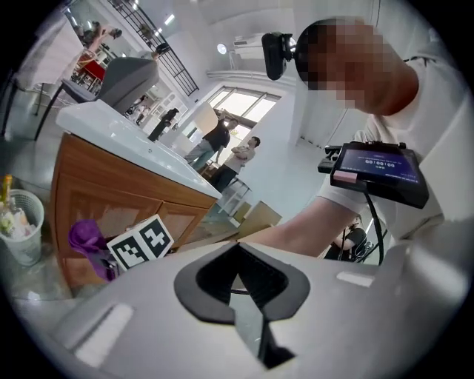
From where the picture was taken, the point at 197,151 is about 211 cm away.
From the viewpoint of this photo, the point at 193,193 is 45 cm away.
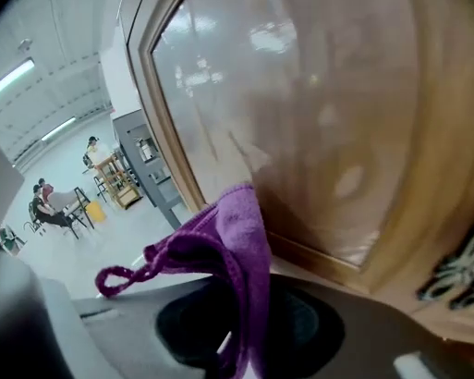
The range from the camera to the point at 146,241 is 104 cm.
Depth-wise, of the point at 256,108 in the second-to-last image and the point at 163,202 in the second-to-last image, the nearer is the point at 163,202 in the second-to-last image.
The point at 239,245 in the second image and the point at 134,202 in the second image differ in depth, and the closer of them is the point at 239,245 in the second image.
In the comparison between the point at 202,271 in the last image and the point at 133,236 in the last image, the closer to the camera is the point at 202,271 in the last image.
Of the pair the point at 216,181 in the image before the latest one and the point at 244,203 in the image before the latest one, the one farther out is the point at 244,203 in the image before the latest one.
